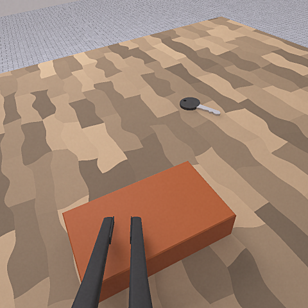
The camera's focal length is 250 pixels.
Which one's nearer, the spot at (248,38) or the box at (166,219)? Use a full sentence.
In the depth comparison of the spot at (248,38) and the box at (166,219), the closer one is the box at (166,219).
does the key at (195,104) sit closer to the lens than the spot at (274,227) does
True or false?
False
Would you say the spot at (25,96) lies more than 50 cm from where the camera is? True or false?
False
